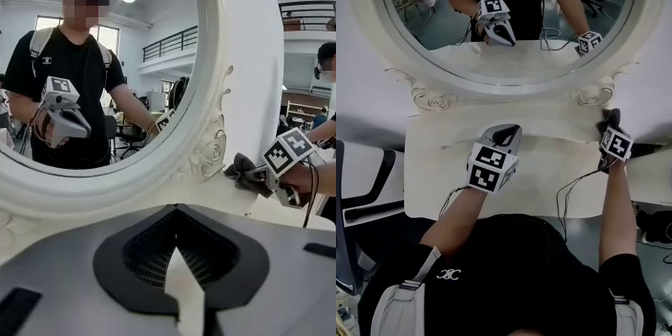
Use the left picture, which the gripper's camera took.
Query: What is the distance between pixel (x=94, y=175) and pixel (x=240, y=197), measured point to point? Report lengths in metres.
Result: 0.374
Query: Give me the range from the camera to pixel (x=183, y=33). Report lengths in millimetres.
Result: 3610
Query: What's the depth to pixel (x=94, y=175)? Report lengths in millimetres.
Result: 213
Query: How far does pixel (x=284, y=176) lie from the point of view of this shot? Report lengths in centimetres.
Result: 26.2
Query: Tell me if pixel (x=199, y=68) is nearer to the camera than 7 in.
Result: no
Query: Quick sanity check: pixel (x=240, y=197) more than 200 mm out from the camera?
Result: yes
